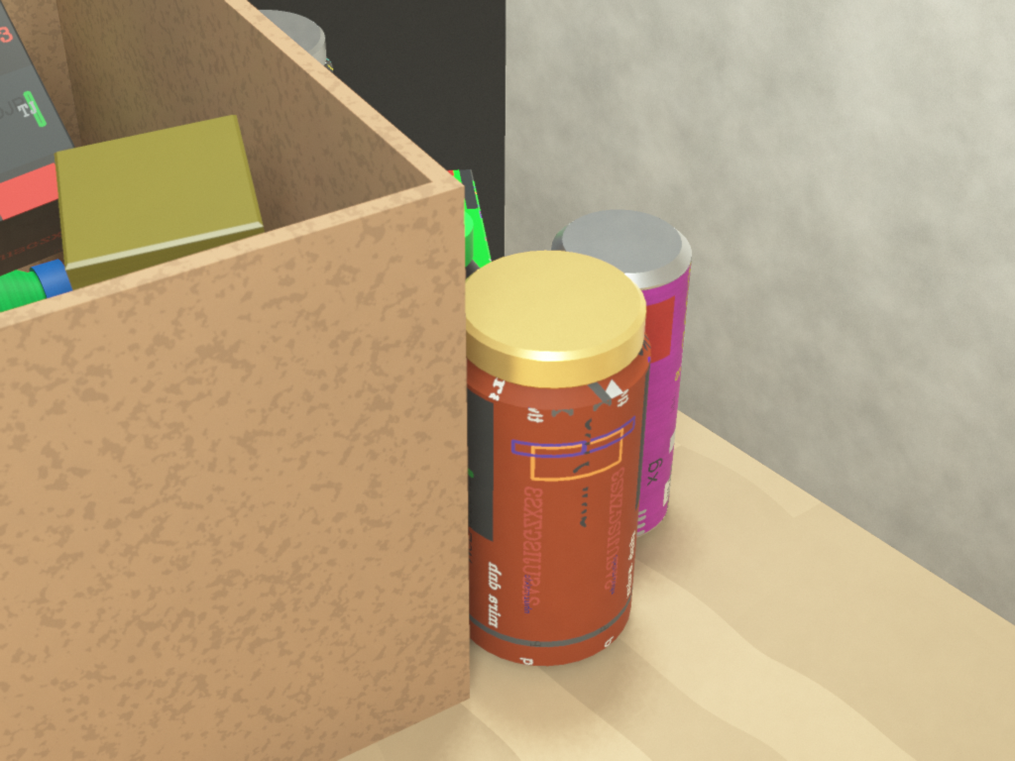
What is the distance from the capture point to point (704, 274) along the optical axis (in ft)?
3.810

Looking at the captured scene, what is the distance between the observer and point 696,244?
115.4 centimetres

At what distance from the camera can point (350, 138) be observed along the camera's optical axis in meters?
0.492

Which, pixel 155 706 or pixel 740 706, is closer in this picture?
pixel 155 706

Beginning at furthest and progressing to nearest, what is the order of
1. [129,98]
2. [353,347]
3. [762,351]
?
[762,351], [129,98], [353,347]

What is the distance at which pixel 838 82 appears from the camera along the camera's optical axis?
0.990 meters

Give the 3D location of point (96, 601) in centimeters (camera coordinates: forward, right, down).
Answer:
(45.7, -12.0, 6.5)

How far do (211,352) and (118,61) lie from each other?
0.995 feet

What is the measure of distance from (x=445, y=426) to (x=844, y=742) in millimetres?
197

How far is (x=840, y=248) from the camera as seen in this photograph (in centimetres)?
104.6

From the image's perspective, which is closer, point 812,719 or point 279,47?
point 279,47

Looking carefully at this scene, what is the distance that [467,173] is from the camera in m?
0.754

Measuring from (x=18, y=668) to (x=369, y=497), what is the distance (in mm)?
117

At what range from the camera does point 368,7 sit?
274.9 cm

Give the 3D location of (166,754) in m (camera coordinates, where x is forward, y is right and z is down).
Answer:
(0.508, -0.111, 0.122)

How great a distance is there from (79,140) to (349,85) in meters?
1.754

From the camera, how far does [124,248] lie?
0.447m
